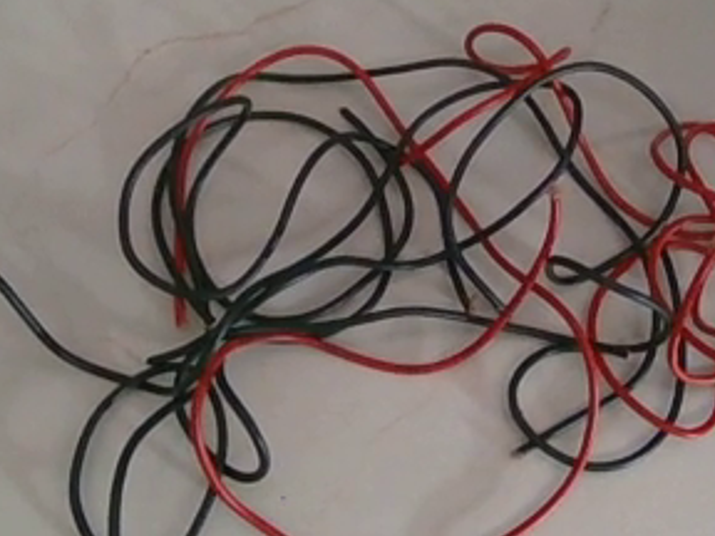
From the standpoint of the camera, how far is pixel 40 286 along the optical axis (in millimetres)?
336

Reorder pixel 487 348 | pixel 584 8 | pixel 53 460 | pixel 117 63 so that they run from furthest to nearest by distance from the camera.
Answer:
pixel 584 8 → pixel 117 63 → pixel 487 348 → pixel 53 460

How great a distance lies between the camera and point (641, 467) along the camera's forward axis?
13.11 inches

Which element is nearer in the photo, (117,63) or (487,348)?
(487,348)

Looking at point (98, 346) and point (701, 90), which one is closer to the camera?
point (98, 346)

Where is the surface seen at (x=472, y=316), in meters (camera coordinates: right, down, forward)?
(0.040, 0.016, 0.339)

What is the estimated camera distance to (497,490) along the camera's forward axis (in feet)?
1.070

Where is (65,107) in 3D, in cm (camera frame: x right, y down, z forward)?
(-10.6, -5.9, 35.9)

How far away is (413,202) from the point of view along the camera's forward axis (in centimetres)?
35.8

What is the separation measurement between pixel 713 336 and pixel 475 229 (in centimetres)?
9.4

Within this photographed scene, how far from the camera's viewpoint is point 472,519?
1.058 ft

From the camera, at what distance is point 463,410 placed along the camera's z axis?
0.334 metres

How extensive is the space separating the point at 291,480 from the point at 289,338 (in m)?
0.045

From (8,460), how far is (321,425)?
97 mm

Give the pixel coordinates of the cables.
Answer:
(490, 236)

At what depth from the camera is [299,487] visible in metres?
0.321

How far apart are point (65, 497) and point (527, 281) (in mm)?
160

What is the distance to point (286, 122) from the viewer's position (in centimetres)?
36.5
